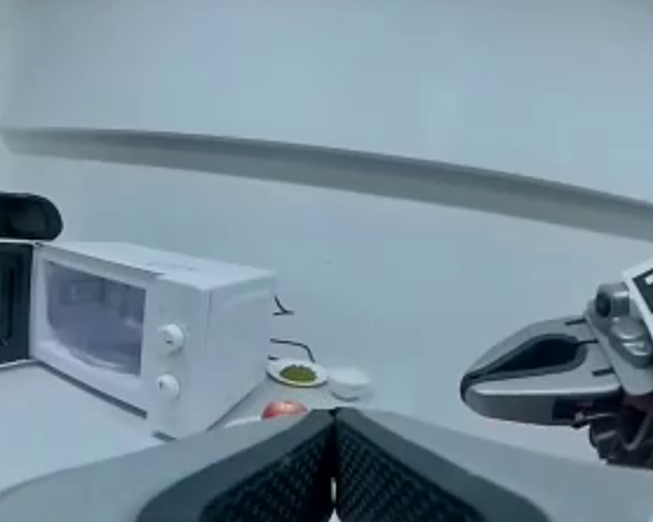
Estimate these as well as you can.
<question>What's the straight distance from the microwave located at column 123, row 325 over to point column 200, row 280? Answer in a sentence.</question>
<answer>Measured in 3D, the distance from the microwave located at column 123, row 325 to point column 200, row 280 is 45.5cm.</answer>
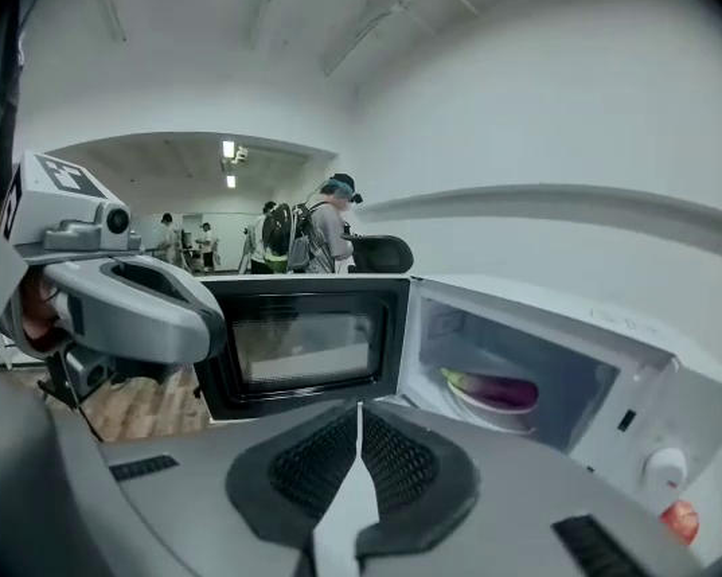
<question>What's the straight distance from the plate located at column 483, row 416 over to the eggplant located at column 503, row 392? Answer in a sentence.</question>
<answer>Measured in 3D, the distance from the plate located at column 483, row 416 to the eggplant located at column 503, row 392 is 5.2cm.</answer>
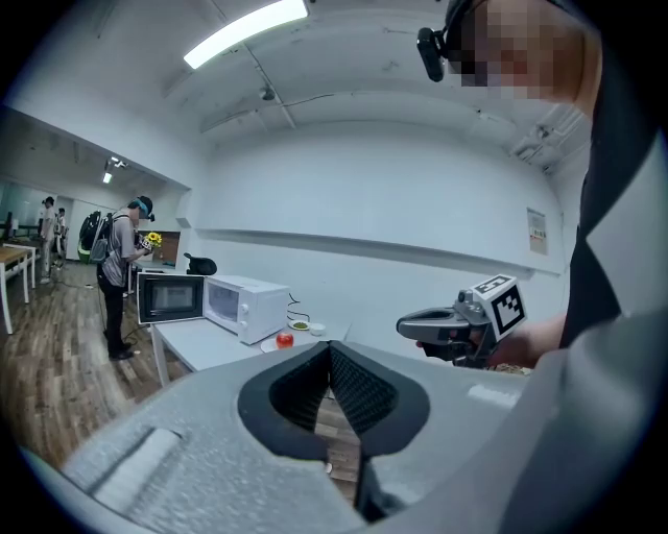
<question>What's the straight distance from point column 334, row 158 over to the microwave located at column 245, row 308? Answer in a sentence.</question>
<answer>Measured in 3D, the distance from point column 334, row 158 to the microwave located at column 245, row 308 is 183.3cm.</answer>
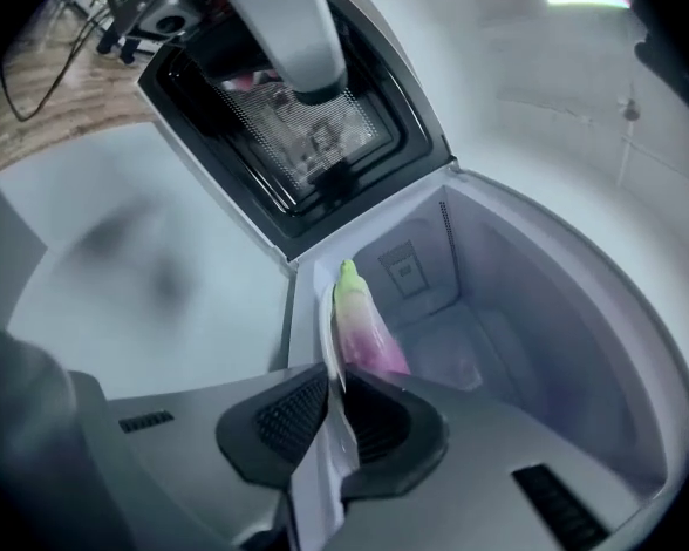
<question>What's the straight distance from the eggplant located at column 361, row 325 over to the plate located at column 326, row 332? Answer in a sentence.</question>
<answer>Measured in 3D, the distance from the eggplant located at column 361, row 325 to the plate located at column 326, row 332 is 2.6cm.</answer>
